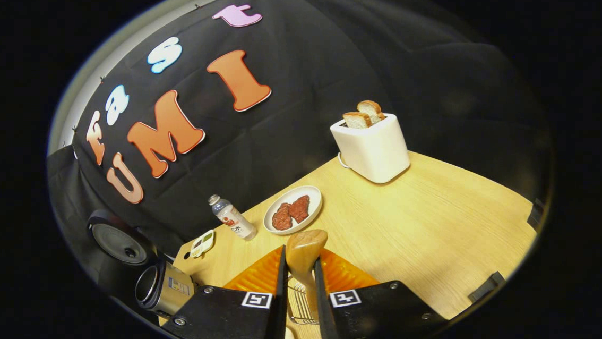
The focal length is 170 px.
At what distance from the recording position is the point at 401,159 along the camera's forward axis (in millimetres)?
350

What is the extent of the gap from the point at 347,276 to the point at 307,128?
0.63 meters

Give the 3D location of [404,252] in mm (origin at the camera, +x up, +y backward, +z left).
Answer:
(-153, -211, -171)

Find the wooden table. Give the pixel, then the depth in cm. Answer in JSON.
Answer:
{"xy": [432, 226], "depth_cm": 21.5}

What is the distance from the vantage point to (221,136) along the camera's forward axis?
0.59 m

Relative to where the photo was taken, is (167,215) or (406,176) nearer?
(406,176)

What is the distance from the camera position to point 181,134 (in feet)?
1.76

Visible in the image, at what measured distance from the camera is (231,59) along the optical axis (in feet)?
1.59

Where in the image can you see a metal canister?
(159, 290)

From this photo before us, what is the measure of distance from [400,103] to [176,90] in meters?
0.94

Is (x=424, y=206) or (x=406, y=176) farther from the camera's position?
(x=406, y=176)

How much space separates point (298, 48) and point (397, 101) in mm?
494

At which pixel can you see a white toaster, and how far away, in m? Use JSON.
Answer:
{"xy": [371, 146], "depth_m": 0.334}

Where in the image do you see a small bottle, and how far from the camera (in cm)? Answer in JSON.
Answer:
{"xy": [232, 223], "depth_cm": 43.9}

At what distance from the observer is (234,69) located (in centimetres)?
50.6

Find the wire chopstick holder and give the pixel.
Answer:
[297,307]

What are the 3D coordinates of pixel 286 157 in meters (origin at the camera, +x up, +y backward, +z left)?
(0.054, -0.680, 0.056)

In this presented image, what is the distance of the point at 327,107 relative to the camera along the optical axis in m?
0.64

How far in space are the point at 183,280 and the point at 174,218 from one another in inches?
17.84

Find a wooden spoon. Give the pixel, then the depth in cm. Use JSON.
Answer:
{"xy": [305, 246], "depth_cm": 10.9}

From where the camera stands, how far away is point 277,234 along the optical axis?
1.368ft

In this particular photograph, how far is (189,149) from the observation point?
567 mm

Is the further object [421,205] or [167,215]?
[167,215]
